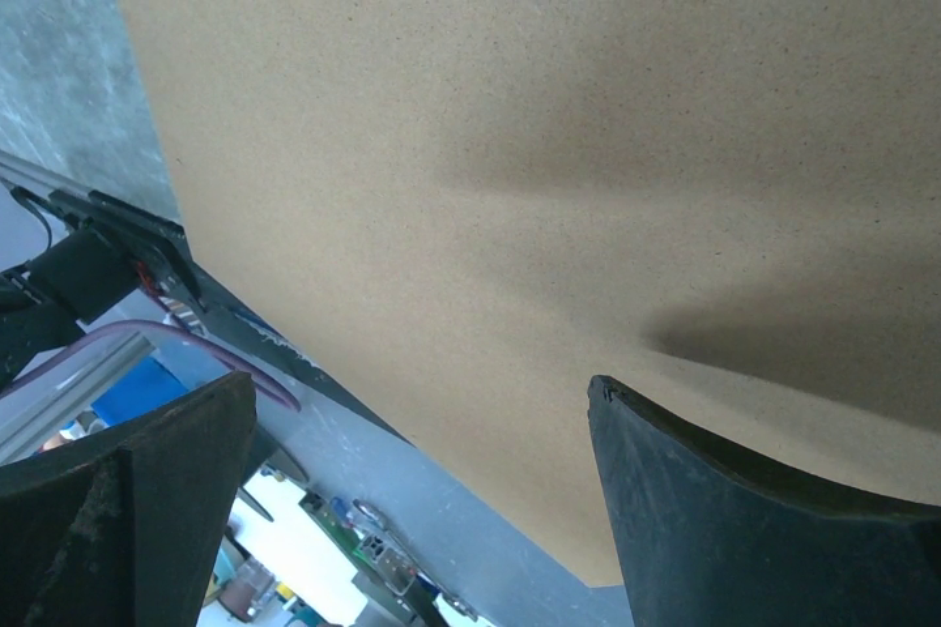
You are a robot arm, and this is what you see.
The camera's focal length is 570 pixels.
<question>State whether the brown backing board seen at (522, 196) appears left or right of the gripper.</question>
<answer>Right!</answer>
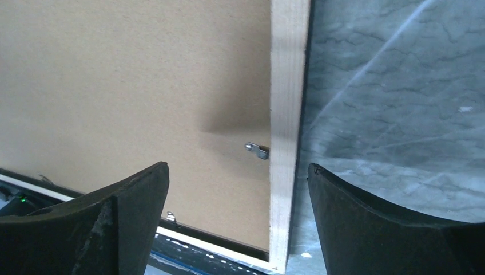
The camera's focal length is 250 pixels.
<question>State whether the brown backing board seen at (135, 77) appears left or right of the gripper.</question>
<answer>Left!</answer>
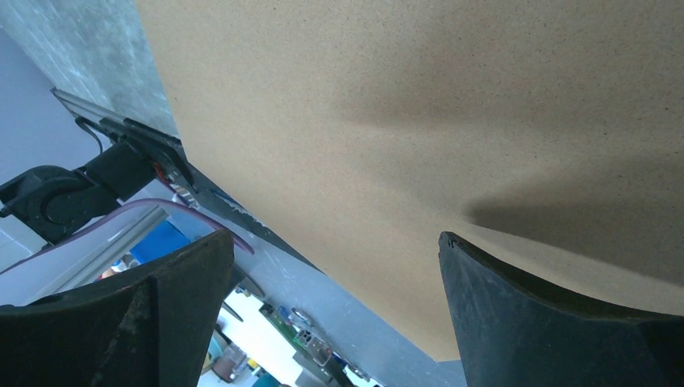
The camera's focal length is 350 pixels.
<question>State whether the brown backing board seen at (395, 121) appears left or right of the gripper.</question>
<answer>Right!</answer>
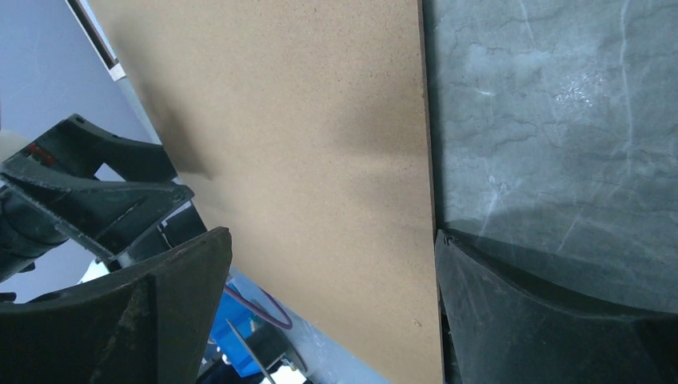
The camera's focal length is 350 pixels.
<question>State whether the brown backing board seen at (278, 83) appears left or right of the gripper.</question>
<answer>Left!</answer>
